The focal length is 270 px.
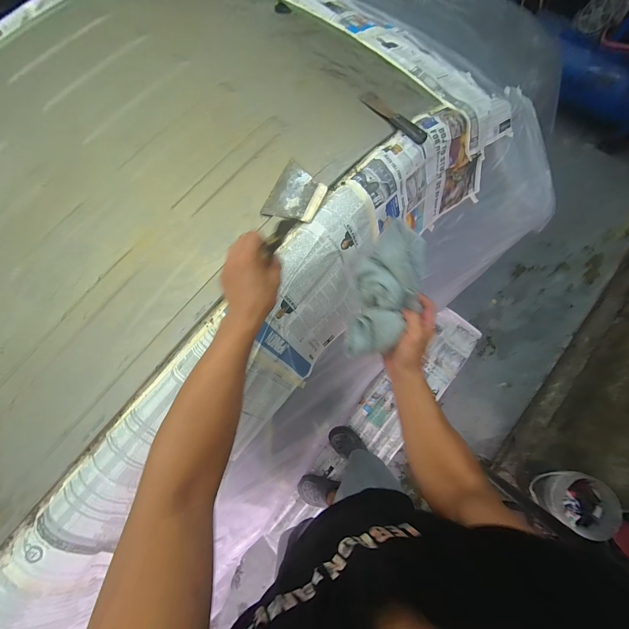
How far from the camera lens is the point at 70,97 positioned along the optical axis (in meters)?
0.608

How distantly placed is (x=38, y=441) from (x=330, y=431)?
1.049 meters

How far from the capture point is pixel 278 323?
525mm

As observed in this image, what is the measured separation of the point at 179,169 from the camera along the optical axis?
562 millimetres

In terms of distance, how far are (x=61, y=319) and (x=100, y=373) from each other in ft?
0.444

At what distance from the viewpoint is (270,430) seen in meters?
0.696

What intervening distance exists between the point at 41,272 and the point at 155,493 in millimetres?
532

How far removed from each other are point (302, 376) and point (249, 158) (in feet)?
1.647

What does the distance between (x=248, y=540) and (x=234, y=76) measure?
4.265 ft

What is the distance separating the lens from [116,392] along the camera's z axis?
18.73 inches

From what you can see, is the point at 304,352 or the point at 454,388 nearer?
the point at 304,352

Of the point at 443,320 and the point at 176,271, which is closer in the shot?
the point at 176,271

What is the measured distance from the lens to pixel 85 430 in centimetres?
46.1

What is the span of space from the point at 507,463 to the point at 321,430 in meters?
1.611

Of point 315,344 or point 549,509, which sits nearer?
point 315,344

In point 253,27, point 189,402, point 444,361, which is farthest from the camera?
point 444,361

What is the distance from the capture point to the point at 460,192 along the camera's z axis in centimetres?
83.0

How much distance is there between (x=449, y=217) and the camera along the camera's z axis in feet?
2.749

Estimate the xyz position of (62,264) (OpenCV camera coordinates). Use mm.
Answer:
(-495, -98, 522)

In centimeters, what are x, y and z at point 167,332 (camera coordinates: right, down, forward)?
(-27.3, 3.3, 49.3)

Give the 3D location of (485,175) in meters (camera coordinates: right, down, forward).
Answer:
(0.546, -0.444, 0.850)

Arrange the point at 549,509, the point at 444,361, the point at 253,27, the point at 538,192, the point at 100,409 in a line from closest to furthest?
the point at 100,409
the point at 253,27
the point at 538,192
the point at 444,361
the point at 549,509

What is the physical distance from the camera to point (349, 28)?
78.7 centimetres
